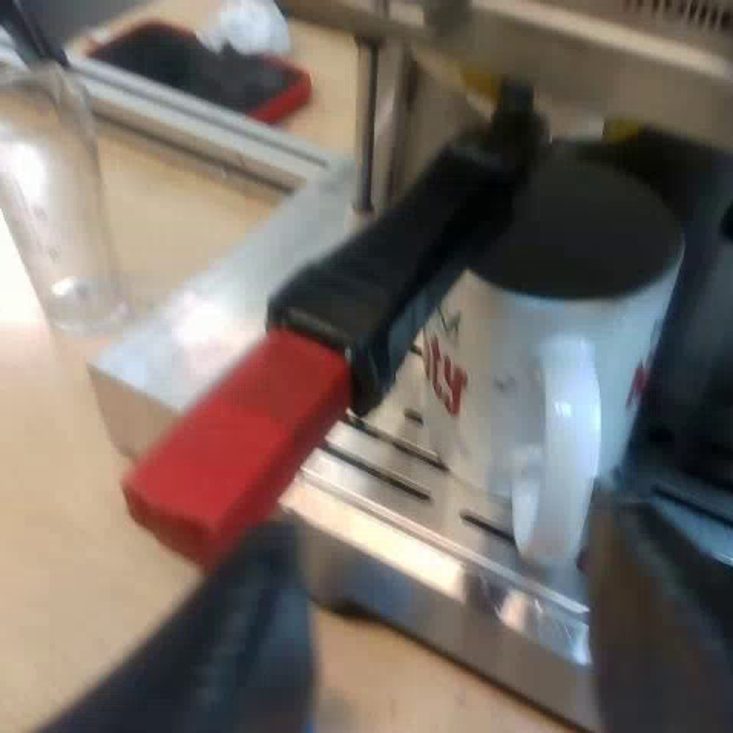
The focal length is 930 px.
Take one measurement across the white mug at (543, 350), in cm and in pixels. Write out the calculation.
Physical span ≈ 11.6 cm
Edges: (479, 487), (626, 177)
Span in the image = √((626 - 479)² + (487 - 177)²) = 343 px
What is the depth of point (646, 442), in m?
0.366
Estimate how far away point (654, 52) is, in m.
0.184
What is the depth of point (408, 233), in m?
0.214
